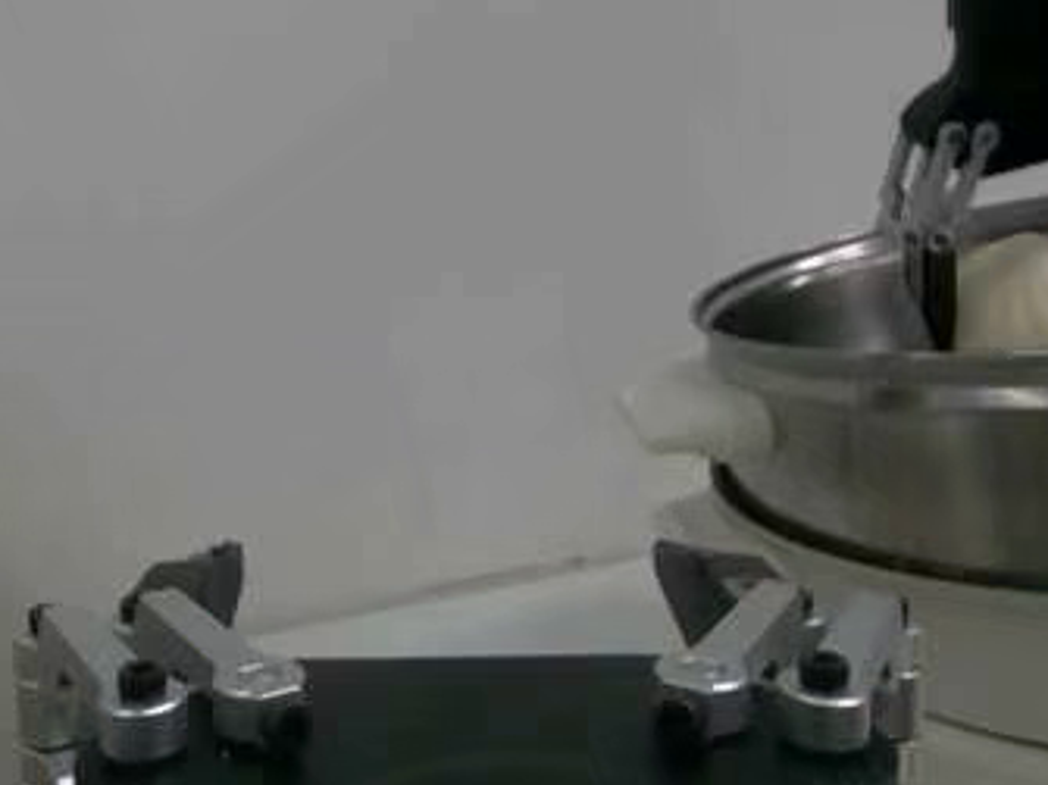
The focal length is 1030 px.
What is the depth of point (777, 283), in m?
0.492
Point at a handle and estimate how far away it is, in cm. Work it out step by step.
Location: (689, 414)
Edge pixels: (624, 409), (768, 409)
Size in the image = 768 − 624 = 144 px
Actual size ≈ 5.6 cm
Distance from the camera = focal length × actual size ÷ size in the image = 1030 × 5.6 ÷ 144 = 40.1 cm
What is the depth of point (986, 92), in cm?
40.3
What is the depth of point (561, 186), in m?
0.696
